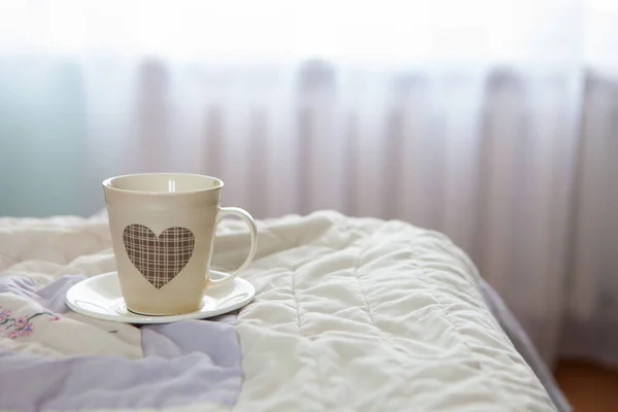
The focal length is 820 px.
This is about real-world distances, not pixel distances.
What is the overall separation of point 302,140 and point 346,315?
3.89ft

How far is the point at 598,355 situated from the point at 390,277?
1380mm

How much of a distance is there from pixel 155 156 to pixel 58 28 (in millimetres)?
351

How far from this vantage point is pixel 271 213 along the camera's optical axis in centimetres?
191

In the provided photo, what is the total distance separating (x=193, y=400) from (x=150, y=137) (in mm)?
1338

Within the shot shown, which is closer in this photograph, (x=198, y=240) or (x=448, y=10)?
(x=198, y=240)

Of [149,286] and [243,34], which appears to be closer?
[149,286]

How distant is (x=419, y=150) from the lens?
1.91 m

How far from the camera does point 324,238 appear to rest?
3.38ft

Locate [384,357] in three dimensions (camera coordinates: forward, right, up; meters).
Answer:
(0.63, 0.06, -0.12)

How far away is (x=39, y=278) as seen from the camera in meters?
0.88

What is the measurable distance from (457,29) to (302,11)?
1.16 ft

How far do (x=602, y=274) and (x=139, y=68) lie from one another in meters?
1.21

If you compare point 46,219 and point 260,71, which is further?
point 260,71

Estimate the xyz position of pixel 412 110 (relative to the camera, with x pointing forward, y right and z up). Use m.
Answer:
(1.89, 0.24, 0.22)

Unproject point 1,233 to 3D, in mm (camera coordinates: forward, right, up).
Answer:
(983, -369, -33)

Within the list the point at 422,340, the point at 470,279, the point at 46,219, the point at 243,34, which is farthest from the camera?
the point at 243,34

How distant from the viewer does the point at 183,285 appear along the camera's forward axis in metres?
0.75

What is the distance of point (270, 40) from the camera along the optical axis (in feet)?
5.98

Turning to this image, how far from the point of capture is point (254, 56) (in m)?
1.83

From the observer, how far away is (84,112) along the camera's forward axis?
6.09ft

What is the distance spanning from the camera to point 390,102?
6.18ft

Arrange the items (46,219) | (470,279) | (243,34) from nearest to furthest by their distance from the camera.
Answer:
(470,279)
(46,219)
(243,34)
